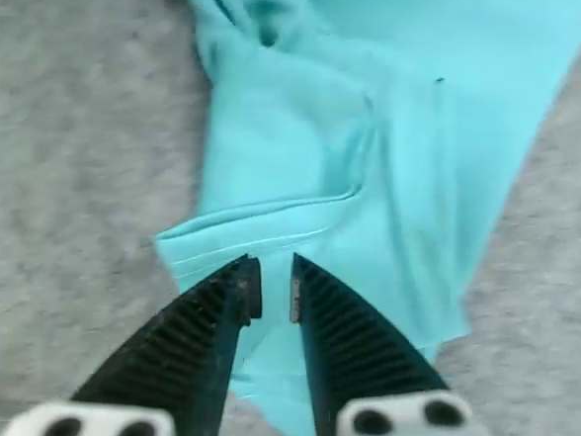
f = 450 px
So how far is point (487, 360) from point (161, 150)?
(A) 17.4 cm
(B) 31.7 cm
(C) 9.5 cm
(A)
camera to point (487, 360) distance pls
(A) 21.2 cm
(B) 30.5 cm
(A)
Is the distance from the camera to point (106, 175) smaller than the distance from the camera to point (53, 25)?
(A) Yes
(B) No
(B)
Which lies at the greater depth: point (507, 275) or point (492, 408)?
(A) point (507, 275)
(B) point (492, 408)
(B)
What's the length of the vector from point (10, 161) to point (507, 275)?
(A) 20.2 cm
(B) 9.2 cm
(A)
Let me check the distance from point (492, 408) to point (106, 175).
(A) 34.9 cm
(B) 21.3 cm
(B)
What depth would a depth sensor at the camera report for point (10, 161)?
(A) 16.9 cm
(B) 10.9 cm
(A)
